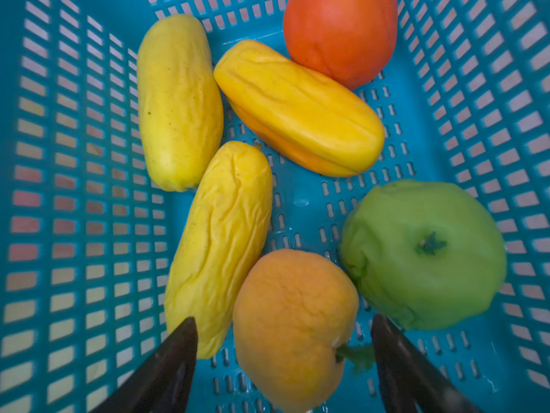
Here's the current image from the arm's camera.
Prompt: Should the robot shift its gripper right or left to close the space between the gripper and the turquoise basket at pixel (539, 149)?
Response: Right.

Prompt: Gripper needs to line up with the green fruit at pixel (422, 250). Right or left?
Response: Right.

Prompt: Please say whether the turquoise basket at pixel (539, 149) appears left or right of the peach-orange fruit at pixel (293, 322) in the photo.
Response: Right.

Prompt: Is the turquoise basket at pixel (539, 149) down or up from the green fruit at pixel (422, 250) as it appears in the image?
Response: Up.

Prompt: Down or up: in the picture, where is the peach-orange fruit at pixel (293, 322) compared with the turquoise basket at pixel (539, 149)?
Response: Down.

